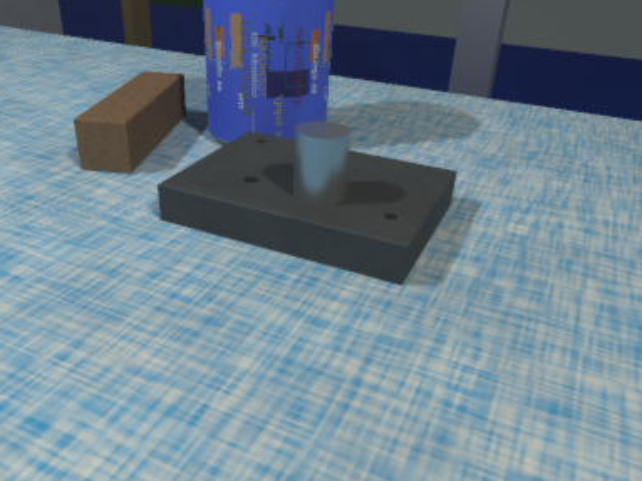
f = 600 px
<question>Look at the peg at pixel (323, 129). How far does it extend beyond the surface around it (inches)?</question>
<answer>1.2</answer>
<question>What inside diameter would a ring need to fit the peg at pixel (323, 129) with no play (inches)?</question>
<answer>0.9</answer>
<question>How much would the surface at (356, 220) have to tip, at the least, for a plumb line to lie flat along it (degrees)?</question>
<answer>90</answer>
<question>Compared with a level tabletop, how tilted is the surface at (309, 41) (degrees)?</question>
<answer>90</answer>
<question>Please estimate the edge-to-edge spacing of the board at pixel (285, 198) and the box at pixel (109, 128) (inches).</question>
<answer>1.8</answer>
